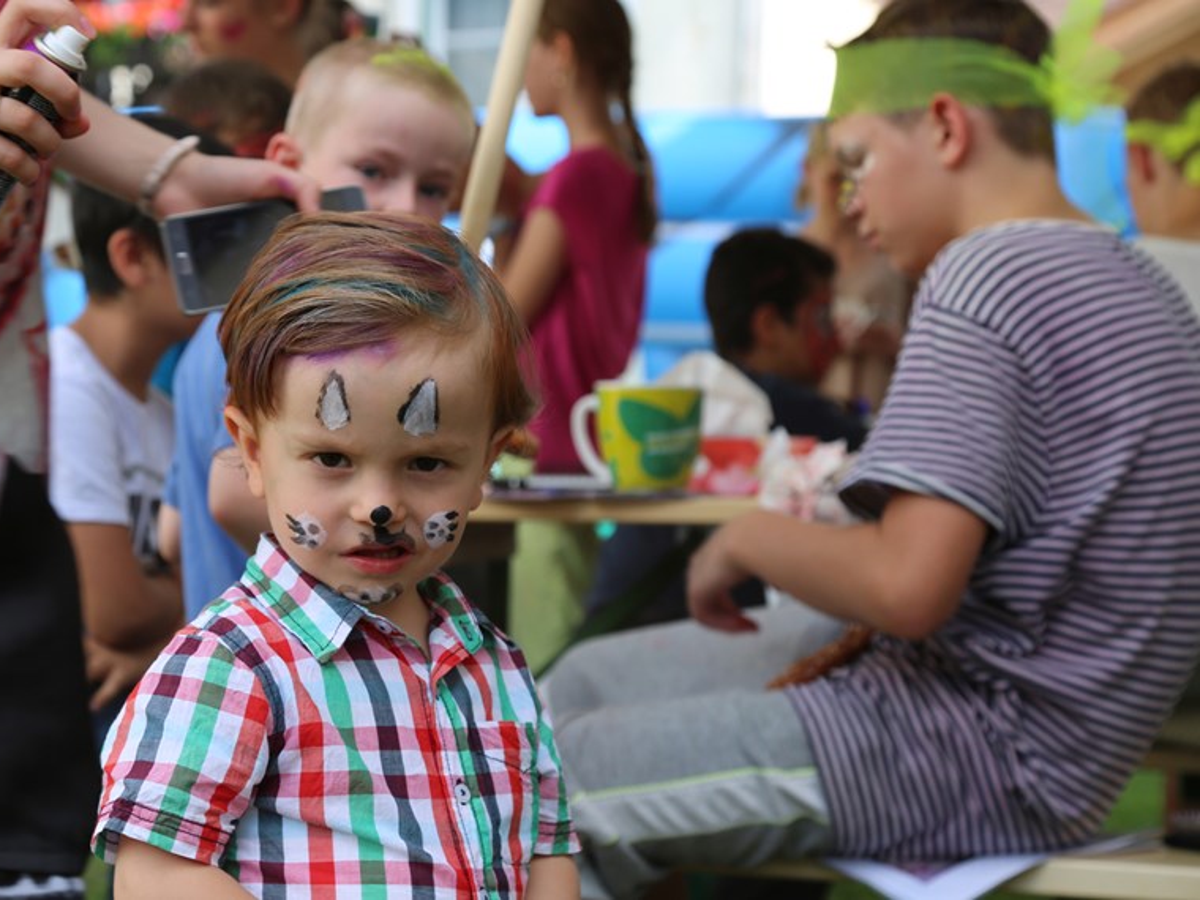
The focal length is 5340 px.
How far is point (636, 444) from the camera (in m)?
3.290
